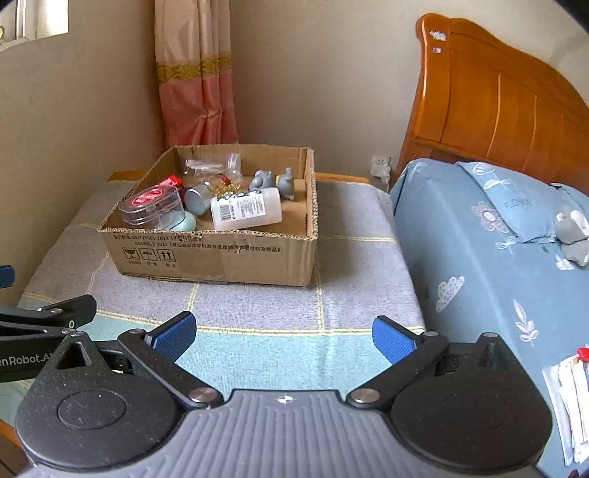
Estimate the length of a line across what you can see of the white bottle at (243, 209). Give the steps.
True size ~ 8.0 cm
Edge pixels: (212, 215), (280, 204)
Size in pixels = sqrt((280 - 212)**2 + (215 - 204)**2) = 69 px
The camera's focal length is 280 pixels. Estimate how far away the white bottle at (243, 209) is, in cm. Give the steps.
Depth = focal length * true size / size in pixels = 280 * 8.0 / 69 = 32.5 cm
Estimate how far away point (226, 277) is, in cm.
30.0
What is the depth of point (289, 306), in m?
0.297
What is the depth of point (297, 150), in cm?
44.0
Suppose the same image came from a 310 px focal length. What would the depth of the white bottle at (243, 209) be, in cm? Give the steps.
Depth = focal length * true size / size in pixels = 310 * 8.0 / 69 = 35.9 cm
